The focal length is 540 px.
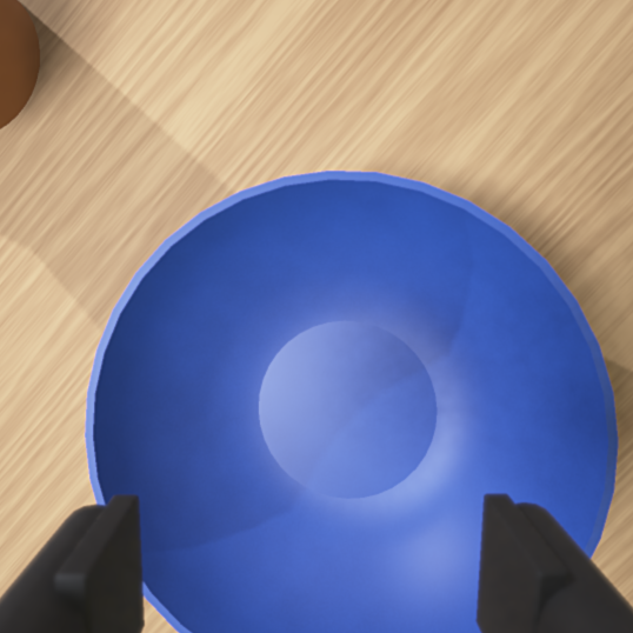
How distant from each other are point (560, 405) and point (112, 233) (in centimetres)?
20.0

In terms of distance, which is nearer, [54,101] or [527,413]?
[527,413]

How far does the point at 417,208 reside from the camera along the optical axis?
185 millimetres

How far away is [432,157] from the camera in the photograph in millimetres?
226

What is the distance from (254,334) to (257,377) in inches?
0.74

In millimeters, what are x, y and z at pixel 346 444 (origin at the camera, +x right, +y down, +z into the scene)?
(13, 55, 230)

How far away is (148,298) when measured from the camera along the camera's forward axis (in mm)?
196

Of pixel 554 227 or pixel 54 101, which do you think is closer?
pixel 554 227

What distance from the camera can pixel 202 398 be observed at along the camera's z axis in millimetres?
227

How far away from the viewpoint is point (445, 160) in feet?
0.738

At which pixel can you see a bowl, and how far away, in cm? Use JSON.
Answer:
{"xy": [342, 411], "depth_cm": 23.0}

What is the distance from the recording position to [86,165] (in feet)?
0.807

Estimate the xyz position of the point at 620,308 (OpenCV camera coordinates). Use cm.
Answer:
(12.4, -0.3, 21.7)

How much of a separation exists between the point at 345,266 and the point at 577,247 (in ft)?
0.313

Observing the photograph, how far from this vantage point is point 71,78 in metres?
0.246

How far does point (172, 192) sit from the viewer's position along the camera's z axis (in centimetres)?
24.1

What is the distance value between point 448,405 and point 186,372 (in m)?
0.110

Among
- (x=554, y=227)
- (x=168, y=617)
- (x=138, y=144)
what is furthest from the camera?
(x=138, y=144)
